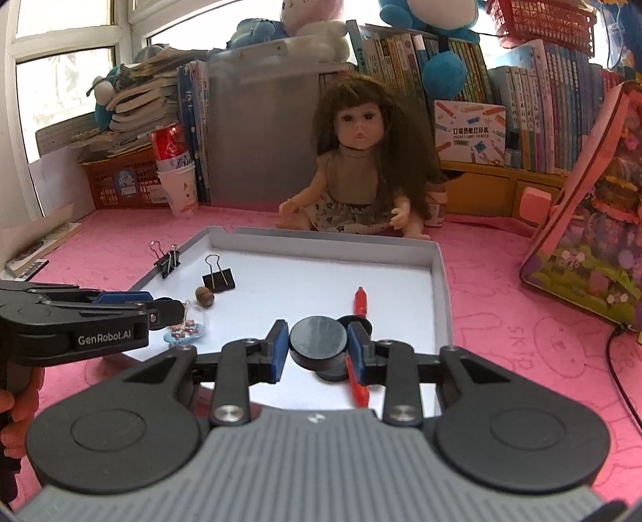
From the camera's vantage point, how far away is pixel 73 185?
606mm

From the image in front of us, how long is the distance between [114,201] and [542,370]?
89.6 cm

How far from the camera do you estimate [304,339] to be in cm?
13.5

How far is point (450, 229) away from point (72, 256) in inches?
26.16

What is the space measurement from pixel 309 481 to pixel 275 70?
1.783 ft

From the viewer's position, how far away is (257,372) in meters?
0.10

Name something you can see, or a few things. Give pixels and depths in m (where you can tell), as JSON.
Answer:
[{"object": "clear packet", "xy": [188, 333]}, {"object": "black round lid", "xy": [317, 345], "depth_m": 0.133}]

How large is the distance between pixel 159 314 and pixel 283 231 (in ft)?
0.68

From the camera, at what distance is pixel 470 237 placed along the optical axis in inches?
15.25

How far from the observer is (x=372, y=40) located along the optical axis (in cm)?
41.2

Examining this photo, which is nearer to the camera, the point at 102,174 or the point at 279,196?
the point at 279,196

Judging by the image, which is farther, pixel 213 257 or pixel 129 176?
pixel 129 176

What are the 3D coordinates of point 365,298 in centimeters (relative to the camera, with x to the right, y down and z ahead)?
(4.6, 4.0, 28.0)

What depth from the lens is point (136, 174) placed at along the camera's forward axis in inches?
23.09

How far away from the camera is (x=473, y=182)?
1.339ft

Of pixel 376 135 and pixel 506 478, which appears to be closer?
pixel 506 478

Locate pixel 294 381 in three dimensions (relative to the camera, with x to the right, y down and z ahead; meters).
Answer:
(-0.017, 0.095, 0.211)

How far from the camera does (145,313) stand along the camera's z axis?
14.1 centimetres
